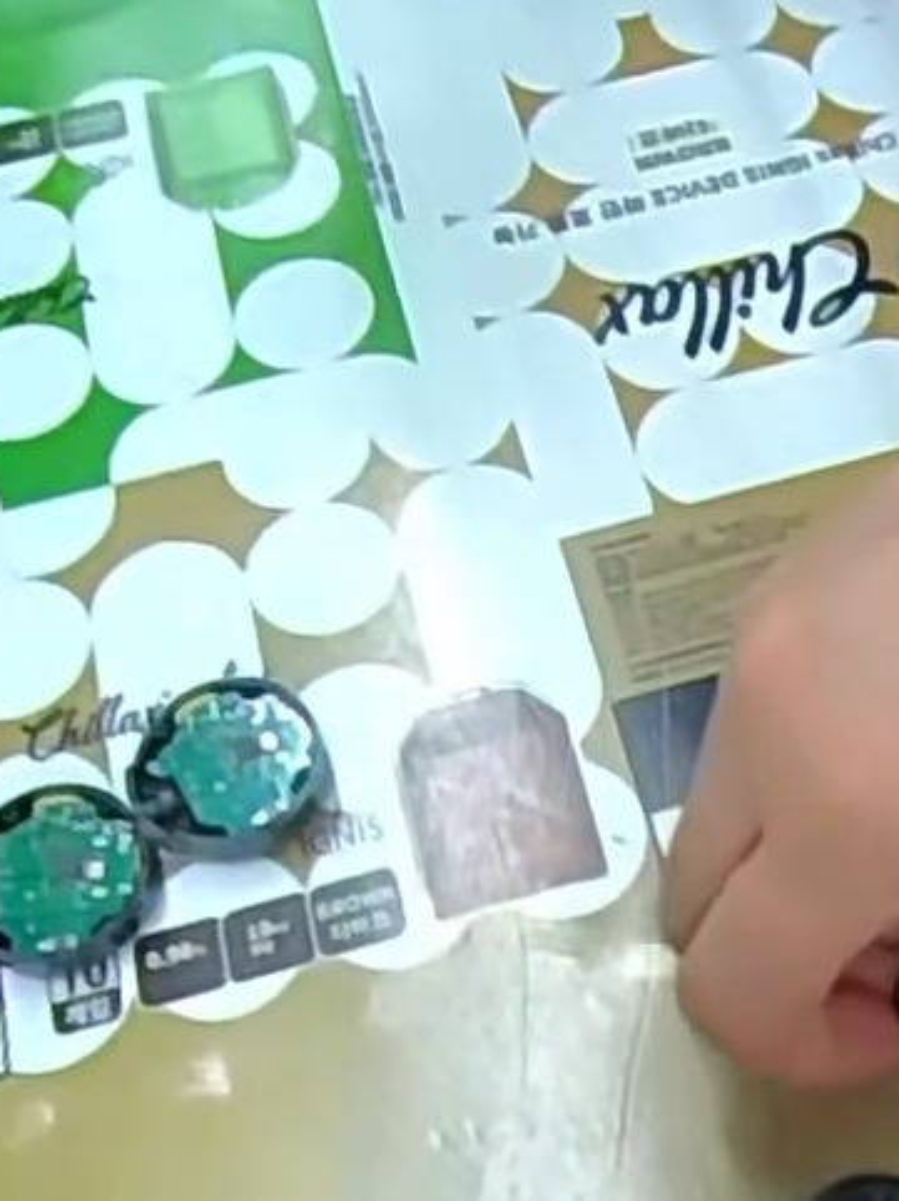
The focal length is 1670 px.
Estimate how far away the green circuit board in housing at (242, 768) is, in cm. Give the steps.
Edge pixels: (126, 772), (331, 772)
Physical size ≈ 3.4 cm
Size in pixels = 331 - 126 = 205 px
Depth = focal length · physical size / size in pixels = 1670 · 3.4 / 205 = 27.7 cm
